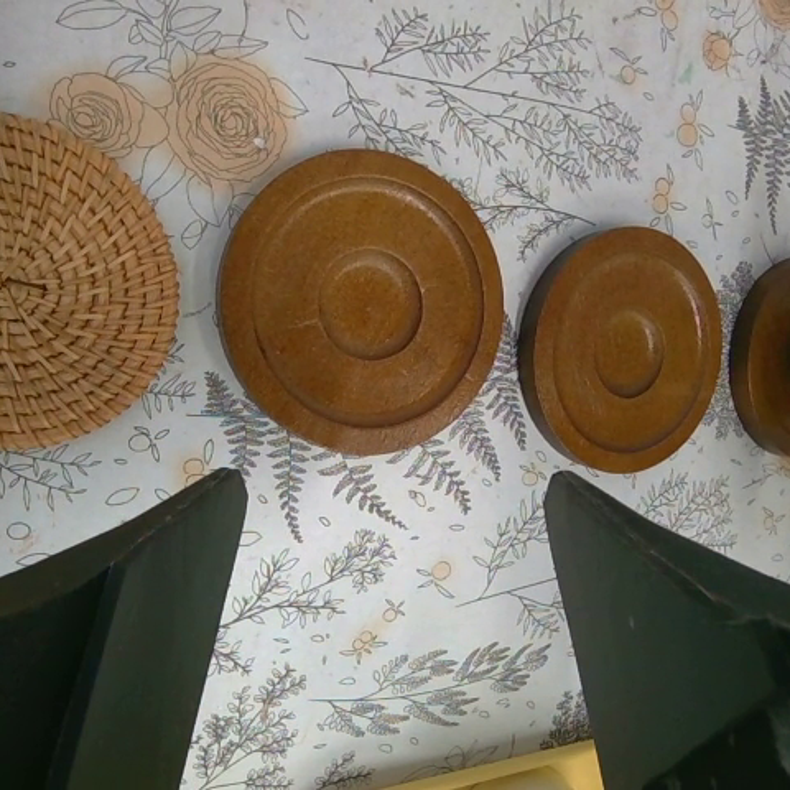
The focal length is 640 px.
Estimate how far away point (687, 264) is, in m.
0.289
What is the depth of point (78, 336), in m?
0.197
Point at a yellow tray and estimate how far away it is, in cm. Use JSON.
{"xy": [575, 761], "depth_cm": 30.2}
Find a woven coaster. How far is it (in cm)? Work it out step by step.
Position in the image: (30, 275)
Edges: (27, 119), (27, 448)
Size in pixels = 448 - 119 = 329 px
Real size: about 9.8 cm
Depth = focal length * real size / size in pixels = 640 * 9.8 / 329 = 19.1 cm
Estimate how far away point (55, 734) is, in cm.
7.0
